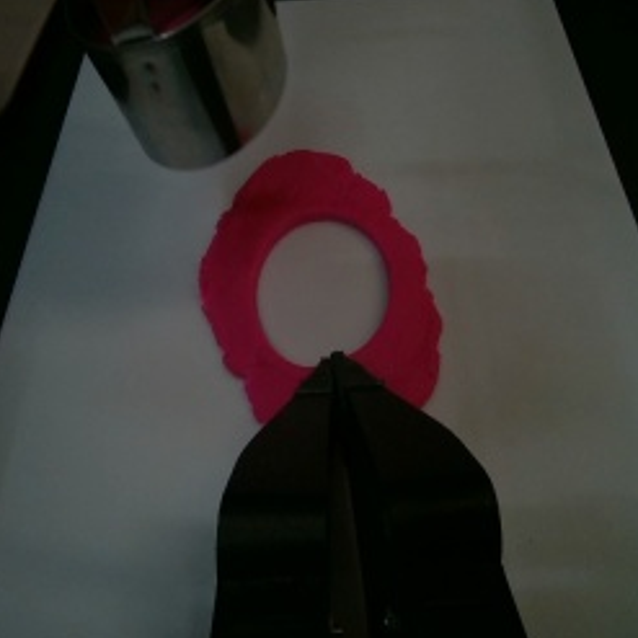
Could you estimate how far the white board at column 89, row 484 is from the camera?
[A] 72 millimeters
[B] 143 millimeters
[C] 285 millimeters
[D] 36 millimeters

B

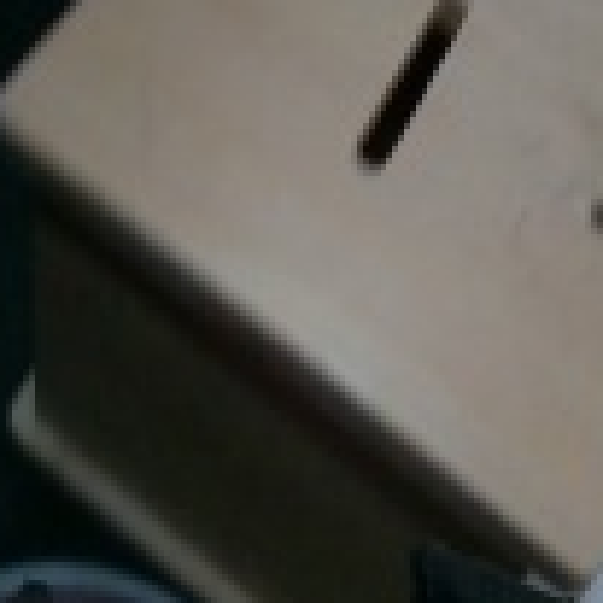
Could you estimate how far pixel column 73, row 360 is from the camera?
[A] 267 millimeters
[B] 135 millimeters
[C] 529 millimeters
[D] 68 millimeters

A

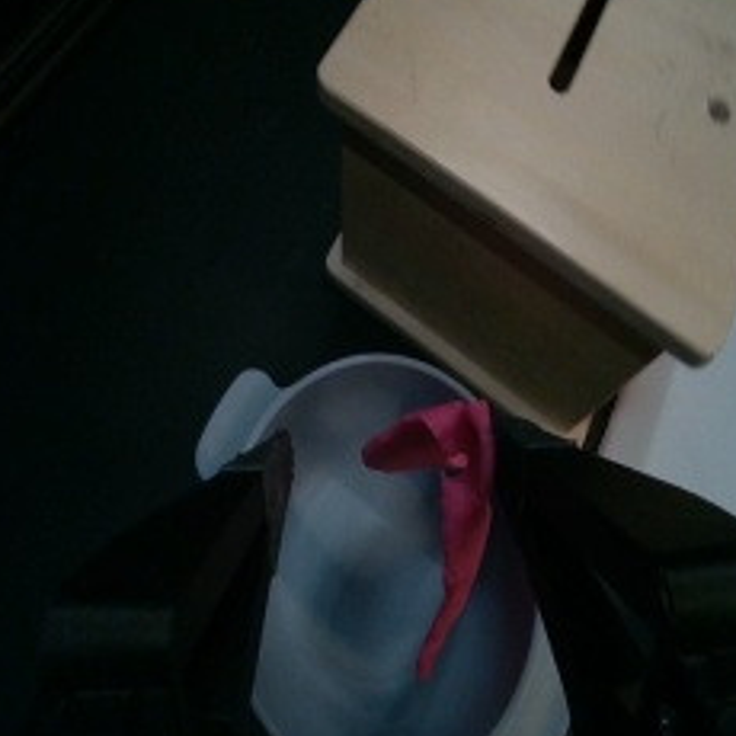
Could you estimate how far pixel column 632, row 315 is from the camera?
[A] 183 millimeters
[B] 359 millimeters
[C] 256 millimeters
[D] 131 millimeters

A

